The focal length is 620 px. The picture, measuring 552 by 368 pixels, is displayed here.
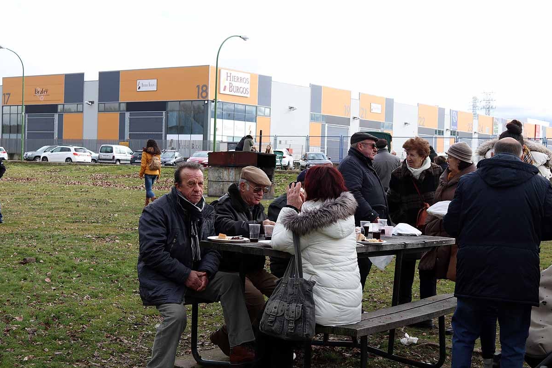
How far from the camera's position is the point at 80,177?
2727cm

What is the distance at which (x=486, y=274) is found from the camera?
3.82 m

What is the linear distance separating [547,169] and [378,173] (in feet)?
8.47

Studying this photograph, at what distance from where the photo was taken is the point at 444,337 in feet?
16.3

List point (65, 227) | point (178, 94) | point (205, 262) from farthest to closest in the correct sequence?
point (178, 94) > point (65, 227) > point (205, 262)

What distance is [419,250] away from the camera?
5.47m

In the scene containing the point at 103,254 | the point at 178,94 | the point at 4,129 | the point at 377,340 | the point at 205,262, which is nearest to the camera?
the point at 205,262

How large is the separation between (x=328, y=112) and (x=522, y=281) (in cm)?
5482

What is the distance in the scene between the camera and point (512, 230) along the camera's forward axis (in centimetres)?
380

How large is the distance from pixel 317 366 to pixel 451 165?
7.72 ft

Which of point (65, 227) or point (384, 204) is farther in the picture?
point (65, 227)

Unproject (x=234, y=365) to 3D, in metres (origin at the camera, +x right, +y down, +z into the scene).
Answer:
(-0.31, 1.34, 4.59)

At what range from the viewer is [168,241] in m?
4.45

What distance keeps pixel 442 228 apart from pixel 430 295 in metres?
0.70

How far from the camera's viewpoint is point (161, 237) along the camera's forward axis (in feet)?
14.4

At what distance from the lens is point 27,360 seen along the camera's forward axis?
4836 mm

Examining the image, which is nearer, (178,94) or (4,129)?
(178,94)

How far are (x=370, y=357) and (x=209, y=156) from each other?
13.1 meters

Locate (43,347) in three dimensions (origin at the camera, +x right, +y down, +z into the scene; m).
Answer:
(-1.92, 1.35, 5.15)

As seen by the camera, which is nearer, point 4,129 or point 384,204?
point 384,204

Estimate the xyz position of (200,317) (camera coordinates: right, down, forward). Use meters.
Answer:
(-0.76, 1.35, 6.30)

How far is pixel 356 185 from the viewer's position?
5.95 m

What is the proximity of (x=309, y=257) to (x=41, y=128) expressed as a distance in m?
60.5
